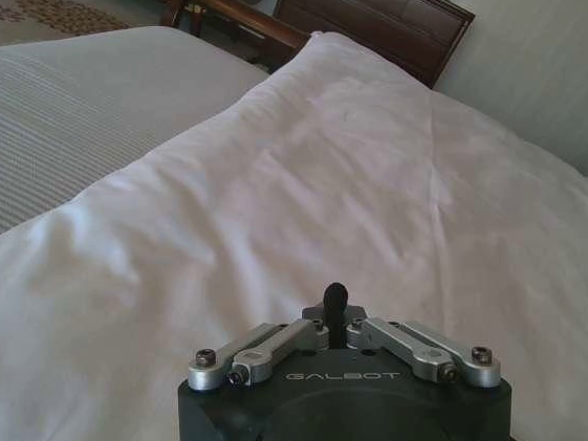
lens-to-spot at pixel (30,3) distance:
2.16 meters
lens-to-spot at pixel (474,83) distance:
3.02 meters
lens-to-spot at pixel (406,248) distance:
0.39 meters
lens-to-spot at pixel (550,30) distance:
2.75 meters
lens-to-spot at pixel (530,376) distance:
0.32 meters
lens-to-spot at pixel (380,23) distance:
2.56 meters
